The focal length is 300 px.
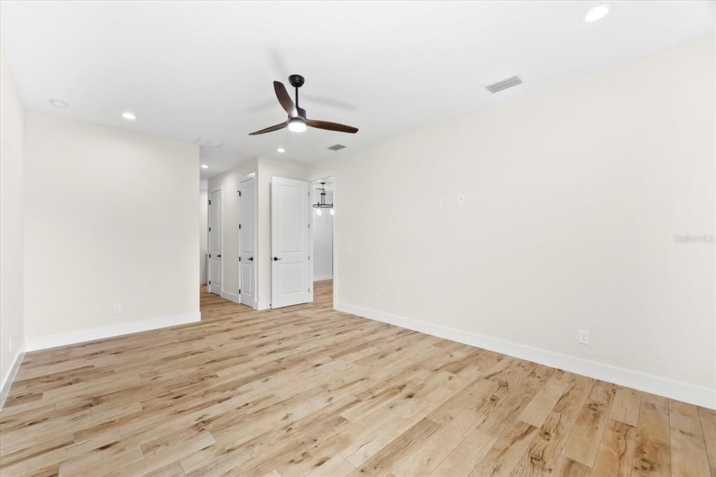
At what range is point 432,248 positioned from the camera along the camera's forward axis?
412 centimetres

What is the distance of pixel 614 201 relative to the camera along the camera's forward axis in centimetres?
272

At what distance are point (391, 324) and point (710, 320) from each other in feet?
10.6

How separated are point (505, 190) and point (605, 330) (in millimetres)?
1643

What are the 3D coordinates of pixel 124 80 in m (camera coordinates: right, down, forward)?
(-2.23, -1.51, 2.88)

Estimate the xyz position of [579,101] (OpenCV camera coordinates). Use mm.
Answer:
(2143, -1330, 2926)

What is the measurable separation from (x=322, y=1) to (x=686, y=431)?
12.2 feet

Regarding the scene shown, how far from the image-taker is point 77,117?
12.5 ft

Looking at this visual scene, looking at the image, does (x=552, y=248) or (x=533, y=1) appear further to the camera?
(x=552, y=248)

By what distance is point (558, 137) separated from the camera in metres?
3.04

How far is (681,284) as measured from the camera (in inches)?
95.0

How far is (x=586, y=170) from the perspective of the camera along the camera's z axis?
2.87 m

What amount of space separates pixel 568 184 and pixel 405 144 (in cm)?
220

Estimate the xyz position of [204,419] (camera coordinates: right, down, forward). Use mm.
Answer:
(-1089, 1288, 2145)

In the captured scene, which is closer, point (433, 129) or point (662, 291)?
point (662, 291)

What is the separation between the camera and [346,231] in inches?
213

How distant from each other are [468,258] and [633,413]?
6.41ft

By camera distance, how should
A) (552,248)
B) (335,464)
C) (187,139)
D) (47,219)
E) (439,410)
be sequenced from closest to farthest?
1. (335,464)
2. (439,410)
3. (552,248)
4. (47,219)
5. (187,139)

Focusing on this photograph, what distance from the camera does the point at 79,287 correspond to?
3.90 meters

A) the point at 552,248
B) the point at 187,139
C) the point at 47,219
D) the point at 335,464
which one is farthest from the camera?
the point at 187,139

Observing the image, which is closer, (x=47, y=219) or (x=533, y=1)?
(x=533, y=1)

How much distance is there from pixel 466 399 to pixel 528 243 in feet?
5.79

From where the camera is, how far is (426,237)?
165 inches
